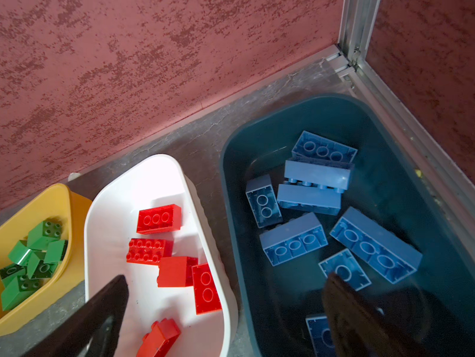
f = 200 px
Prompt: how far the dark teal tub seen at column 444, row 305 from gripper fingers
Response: 0.201 m

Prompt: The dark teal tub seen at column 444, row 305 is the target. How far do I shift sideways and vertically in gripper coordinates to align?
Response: 0.182 m to the right and 0.076 m down

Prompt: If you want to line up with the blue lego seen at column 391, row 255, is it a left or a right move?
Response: right

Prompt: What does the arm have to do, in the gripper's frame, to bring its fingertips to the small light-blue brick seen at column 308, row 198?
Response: 0.095 m to the right, 0.034 m down and 0.120 m forward

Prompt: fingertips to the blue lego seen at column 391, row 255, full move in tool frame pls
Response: 0.153 m to the right, 0.055 m down and 0.066 m forward

